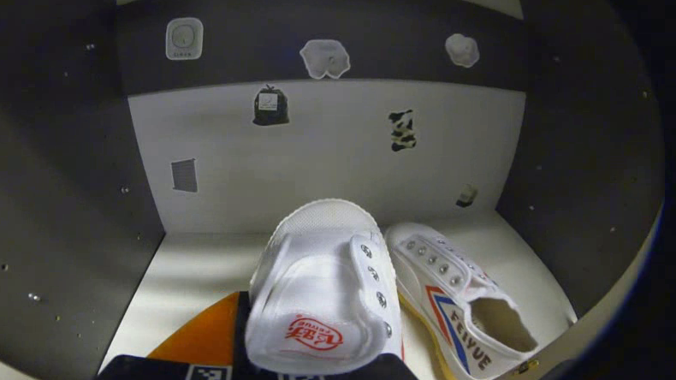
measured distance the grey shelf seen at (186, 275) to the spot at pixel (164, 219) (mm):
97
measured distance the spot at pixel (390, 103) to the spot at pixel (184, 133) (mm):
209
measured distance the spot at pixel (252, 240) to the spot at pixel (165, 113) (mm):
193
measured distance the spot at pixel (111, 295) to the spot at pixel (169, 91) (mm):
234
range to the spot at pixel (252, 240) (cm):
31.0
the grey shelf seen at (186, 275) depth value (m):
0.245
